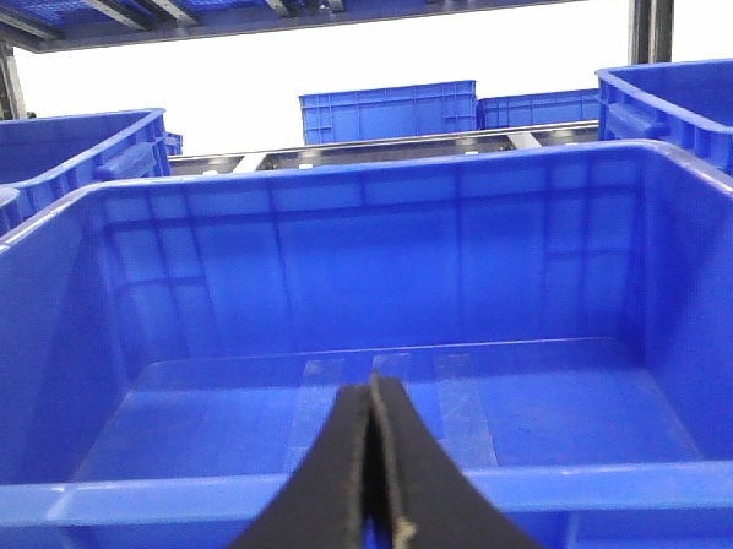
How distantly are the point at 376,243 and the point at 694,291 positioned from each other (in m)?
0.21

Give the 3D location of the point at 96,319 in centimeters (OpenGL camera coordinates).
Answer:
(-20.0, -3.3, -44.7)

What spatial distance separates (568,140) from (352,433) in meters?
1.09

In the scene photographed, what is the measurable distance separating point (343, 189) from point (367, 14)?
5.862 ft

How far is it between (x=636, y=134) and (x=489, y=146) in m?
0.53

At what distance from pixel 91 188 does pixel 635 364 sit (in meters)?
0.43

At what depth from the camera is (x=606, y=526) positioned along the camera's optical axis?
16.2cm

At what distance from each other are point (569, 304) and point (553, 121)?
1.45 m

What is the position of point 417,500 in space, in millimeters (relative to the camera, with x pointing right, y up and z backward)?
(6, -28, -75)

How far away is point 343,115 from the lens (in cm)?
148.6

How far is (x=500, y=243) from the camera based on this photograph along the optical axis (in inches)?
18.26

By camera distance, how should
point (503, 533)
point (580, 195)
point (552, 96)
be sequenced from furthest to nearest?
point (552, 96) > point (580, 195) > point (503, 533)

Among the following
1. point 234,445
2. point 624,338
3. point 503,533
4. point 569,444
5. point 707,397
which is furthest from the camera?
point 624,338

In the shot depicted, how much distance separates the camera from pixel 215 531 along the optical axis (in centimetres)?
17.1

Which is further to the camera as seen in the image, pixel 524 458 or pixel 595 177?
pixel 595 177

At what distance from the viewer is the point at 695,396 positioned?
380 millimetres

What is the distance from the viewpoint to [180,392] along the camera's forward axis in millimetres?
477

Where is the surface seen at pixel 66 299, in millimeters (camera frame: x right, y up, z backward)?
(-203, -17, -409)

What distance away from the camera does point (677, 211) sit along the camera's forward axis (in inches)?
15.44

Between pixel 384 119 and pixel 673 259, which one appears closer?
pixel 673 259

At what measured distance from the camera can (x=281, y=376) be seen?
1.591 feet

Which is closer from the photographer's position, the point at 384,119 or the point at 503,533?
the point at 503,533

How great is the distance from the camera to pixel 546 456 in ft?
1.26
